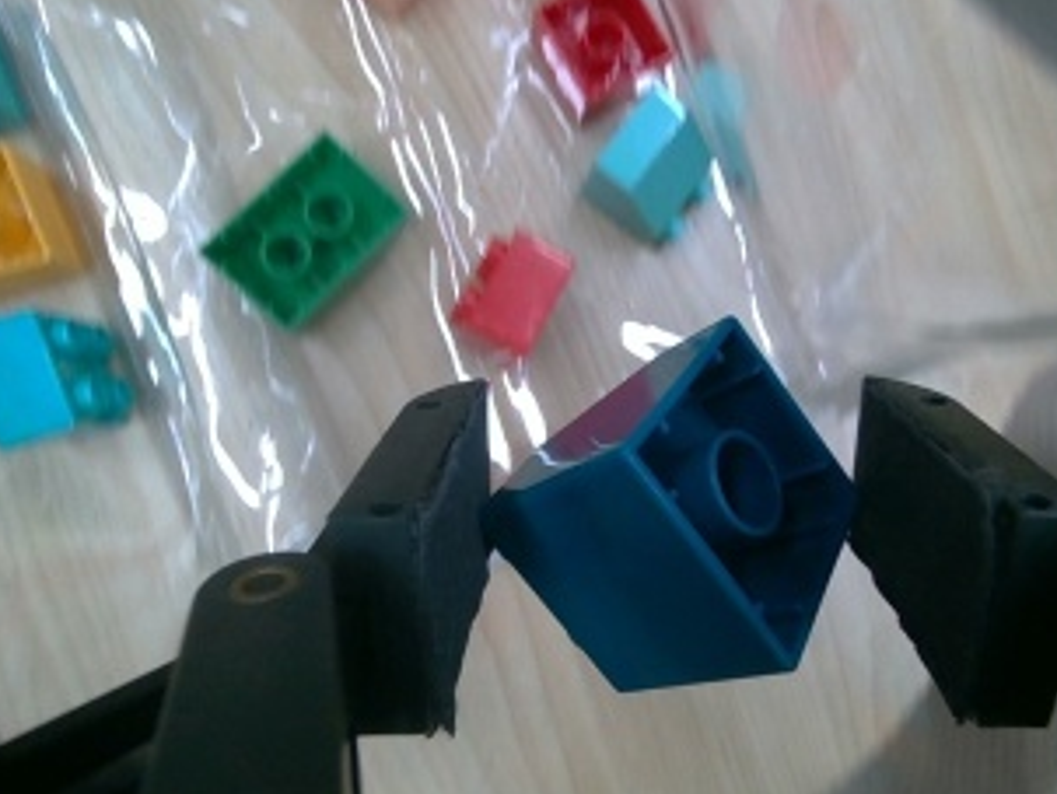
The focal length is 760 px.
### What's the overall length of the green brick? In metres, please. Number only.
0.047

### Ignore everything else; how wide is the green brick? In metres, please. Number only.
0.033

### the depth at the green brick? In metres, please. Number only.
0.209

